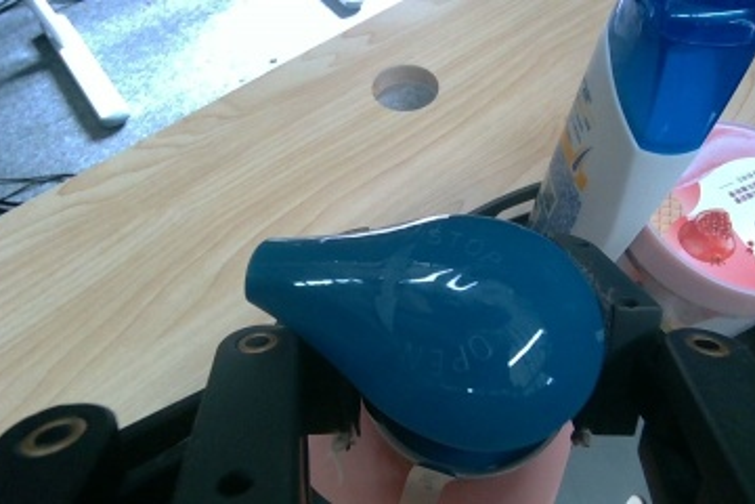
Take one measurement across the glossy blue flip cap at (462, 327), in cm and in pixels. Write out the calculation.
Actual size ≈ 4.4 cm
Edge pixels: (361, 234), (563, 421)
Apparent size = √((563 − 361)² + (421 − 234)²) = 275 px
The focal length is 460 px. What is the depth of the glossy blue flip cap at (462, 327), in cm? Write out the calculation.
Distance = focal length × actual size / apparent size = 460 × 4.4 / 275 = 7.4 cm
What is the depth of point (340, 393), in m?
0.082
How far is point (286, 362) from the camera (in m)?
0.070
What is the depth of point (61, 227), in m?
0.286
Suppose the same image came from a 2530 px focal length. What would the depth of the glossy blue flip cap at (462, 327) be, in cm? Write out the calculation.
Distance = focal length × actual size / apparent size = 2530 × 4.4 / 275 = 40.5 cm
